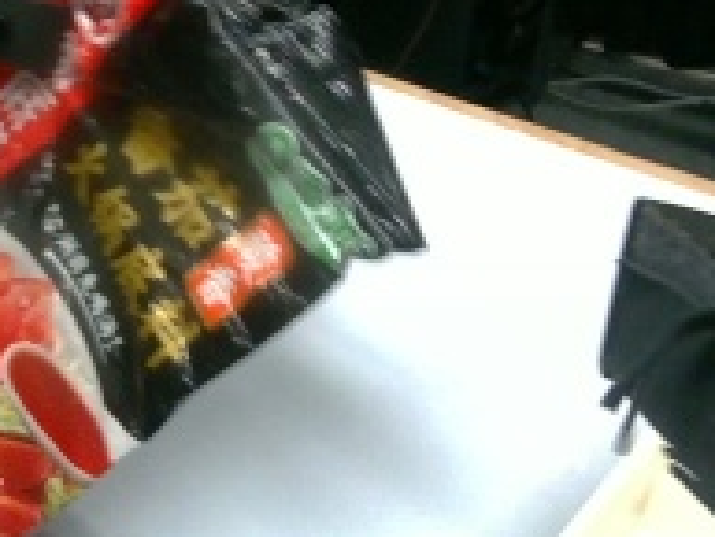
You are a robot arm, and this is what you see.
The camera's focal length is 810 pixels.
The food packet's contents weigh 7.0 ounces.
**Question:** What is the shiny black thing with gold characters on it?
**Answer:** A food packet

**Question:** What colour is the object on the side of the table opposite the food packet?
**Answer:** Black

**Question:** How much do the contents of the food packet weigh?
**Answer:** 7.0 ounces

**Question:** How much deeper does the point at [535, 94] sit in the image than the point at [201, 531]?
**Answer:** 165.1 cm.

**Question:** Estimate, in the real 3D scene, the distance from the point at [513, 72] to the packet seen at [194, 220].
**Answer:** 183.4 cm.

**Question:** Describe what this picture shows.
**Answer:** A shiny black food packet with gold characters and pictures of red food is seen up close over a white tabletop, with a black object at the right.

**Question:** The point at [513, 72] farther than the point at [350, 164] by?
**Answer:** 174.1 cm.

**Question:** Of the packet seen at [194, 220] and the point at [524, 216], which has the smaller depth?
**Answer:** The packet seen at [194, 220].

